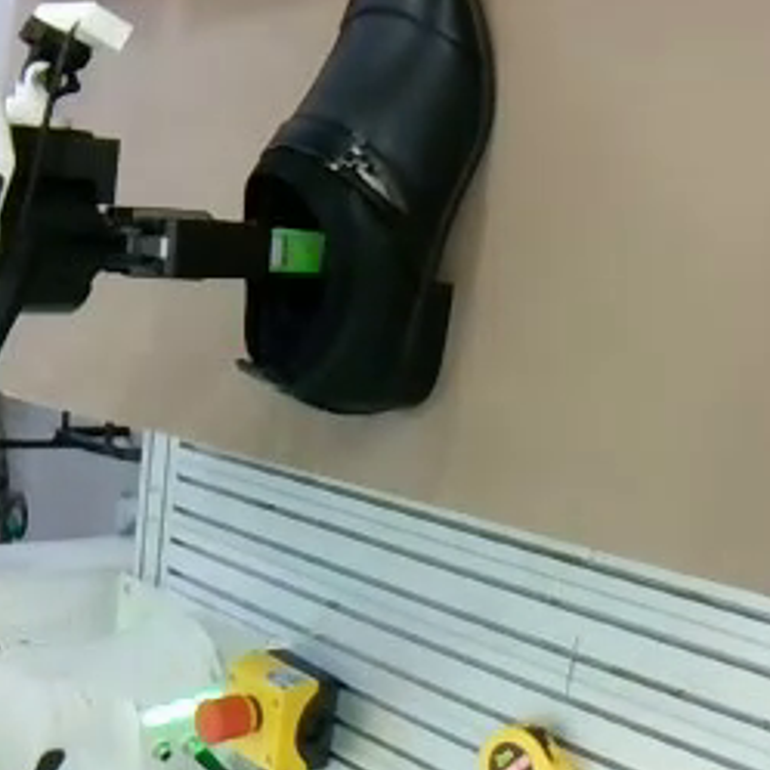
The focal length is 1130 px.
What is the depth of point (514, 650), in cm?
75.1
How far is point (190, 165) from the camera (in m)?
0.750
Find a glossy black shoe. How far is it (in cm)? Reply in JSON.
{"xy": [378, 153], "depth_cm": 53.0}
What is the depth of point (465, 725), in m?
0.787
